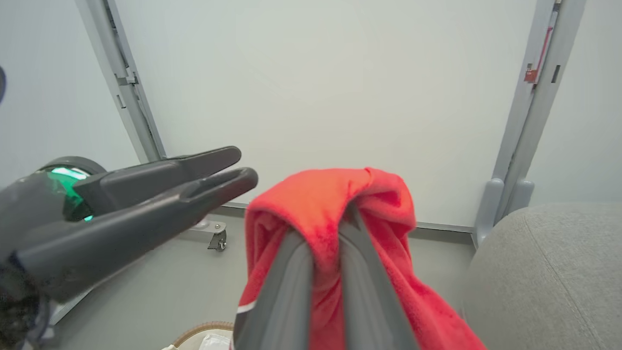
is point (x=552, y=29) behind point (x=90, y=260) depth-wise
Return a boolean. true
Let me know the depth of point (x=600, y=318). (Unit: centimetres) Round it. about 23 cm
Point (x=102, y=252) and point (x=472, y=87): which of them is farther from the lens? point (x=472, y=87)
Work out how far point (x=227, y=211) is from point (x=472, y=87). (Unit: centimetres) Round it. about 83 cm
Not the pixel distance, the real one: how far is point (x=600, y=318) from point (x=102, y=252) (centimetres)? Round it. about 39 cm
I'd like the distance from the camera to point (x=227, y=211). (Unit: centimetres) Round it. about 96 cm
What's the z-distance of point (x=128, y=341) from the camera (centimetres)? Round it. about 59 cm
